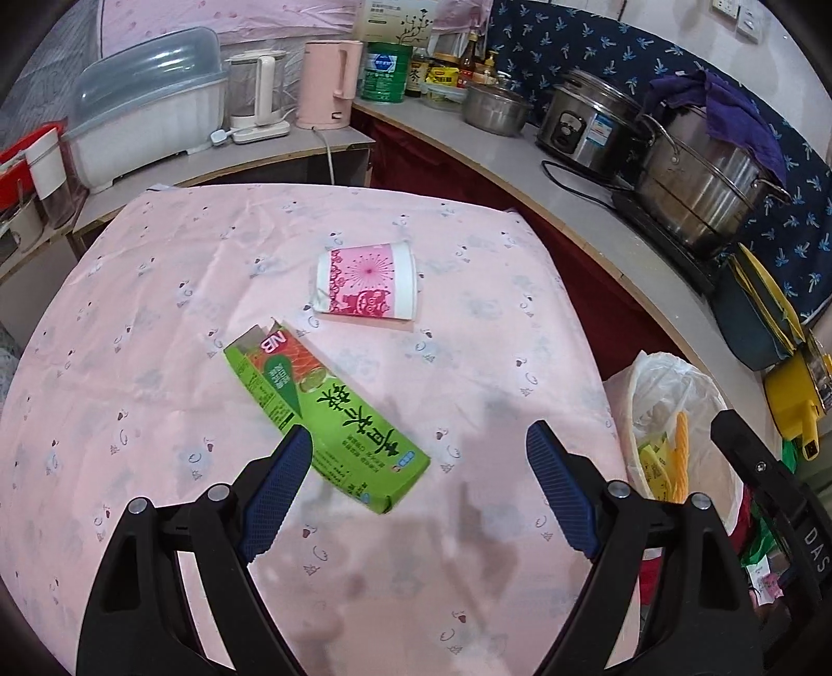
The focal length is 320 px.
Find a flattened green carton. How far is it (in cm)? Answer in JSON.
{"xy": [327, 416], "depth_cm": 19.6}
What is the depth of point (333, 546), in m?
0.163
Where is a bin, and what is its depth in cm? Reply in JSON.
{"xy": [671, 416], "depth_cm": 34.6}
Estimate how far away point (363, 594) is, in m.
0.146
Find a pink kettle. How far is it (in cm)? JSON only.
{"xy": [330, 86], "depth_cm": 55.6}
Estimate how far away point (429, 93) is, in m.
0.717
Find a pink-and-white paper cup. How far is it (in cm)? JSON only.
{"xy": [367, 284], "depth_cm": 25.4}
